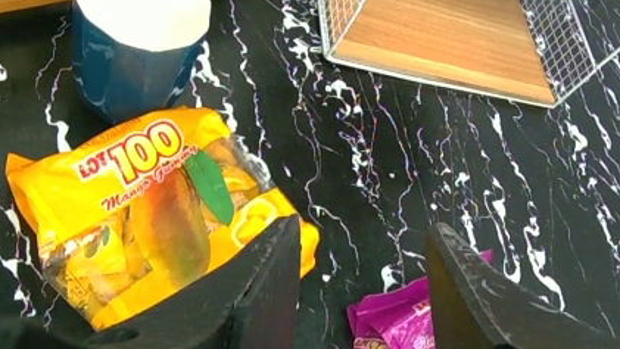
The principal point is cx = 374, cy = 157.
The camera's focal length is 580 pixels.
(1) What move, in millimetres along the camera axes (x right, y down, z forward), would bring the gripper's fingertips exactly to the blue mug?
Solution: -144, -111, 210
